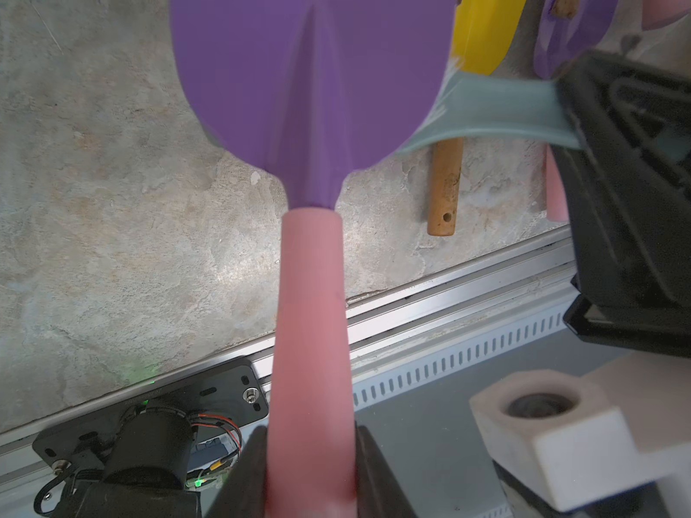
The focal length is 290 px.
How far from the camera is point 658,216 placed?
104 mm

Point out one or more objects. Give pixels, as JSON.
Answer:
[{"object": "hand trowel", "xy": [315, 81]}]

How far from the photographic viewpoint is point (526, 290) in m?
0.353

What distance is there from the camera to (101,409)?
0.753 ft

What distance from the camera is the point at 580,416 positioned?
0.259 feet

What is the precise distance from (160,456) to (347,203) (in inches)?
10.32

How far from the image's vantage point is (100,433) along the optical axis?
228 mm

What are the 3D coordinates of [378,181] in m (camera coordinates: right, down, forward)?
(0.025, -0.060, 0.248)

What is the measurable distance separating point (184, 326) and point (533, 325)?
393 millimetres

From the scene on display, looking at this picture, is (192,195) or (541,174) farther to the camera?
(541,174)

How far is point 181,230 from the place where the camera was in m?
0.208

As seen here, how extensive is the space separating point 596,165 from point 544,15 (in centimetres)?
19.2

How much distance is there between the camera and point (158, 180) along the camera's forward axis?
0.192 meters

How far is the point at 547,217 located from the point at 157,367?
0.390 meters

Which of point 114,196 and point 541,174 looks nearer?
point 114,196

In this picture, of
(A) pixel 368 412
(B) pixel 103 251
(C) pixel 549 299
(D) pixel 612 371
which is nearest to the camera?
(D) pixel 612 371

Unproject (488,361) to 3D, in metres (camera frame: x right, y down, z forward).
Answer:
(0.174, 0.119, 0.376)

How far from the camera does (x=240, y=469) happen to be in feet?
0.223
